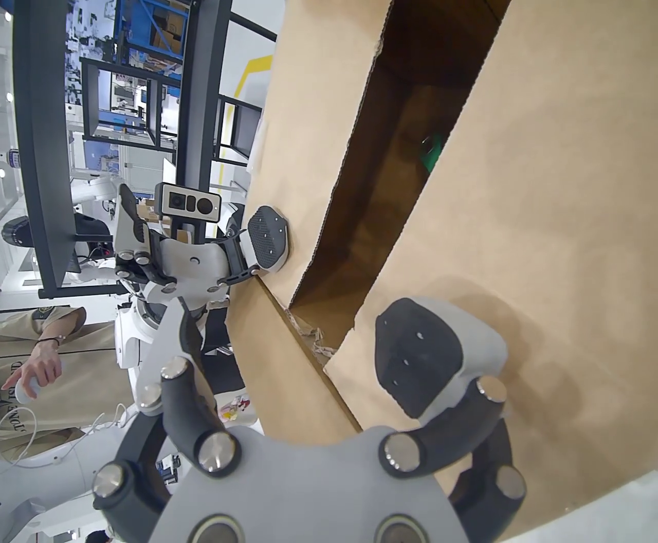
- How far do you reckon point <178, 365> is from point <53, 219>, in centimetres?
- 77.0cm.
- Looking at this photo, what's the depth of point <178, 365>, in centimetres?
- 8.0cm.
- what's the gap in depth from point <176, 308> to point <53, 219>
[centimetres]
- 45.6cm.
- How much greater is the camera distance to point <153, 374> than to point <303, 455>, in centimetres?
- 2.3cm.
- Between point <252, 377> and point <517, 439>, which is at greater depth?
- Point <252, 377>.
